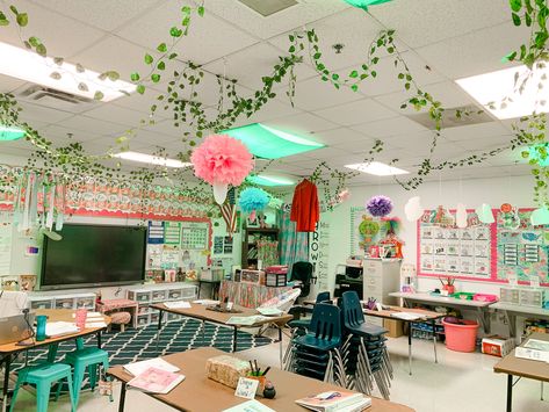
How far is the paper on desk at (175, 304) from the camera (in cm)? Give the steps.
Edges: (163, 304), (190, 304)
Real span ≈ 34.9 cm
Span in the image = 190 − 163 = 27 px
Focal length ≈ 390 px
Depth = focal length × real span ÷ span in the image = 390 × 34.9 ÷ 27 = 504.1 cm
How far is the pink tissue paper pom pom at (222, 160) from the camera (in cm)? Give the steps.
Edges: (190, 160), (253, 160)
Real span ≈ 33.2 cm
Span in the image = 253 − 190 = 63 px
Depth = focal length × real span ÷ span in the image = 390 × 33.2 ÷ 63 = 205.5 cm
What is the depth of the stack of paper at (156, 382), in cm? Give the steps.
Edges: (128, 384), (185, 377)
Real span ≈ 33.3 cm
Span in the image = √((185 − 128)² + (384 − 377)²) = 57 px
Depth = focal length × real span ÷ span in the image = 390 × 33.3 ÷ 57 = 227.8 cm
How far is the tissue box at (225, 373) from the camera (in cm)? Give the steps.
Edges: (206, 361), (247, 375)
Real span ≈ 25.5 cm
Span in the image = √((247 − 206)² + (375 − 361)²) = 43 px
Depth = focal length × real span ÷ span in the image = 390 × 25.5 ÷ 43 = 231.3 cm
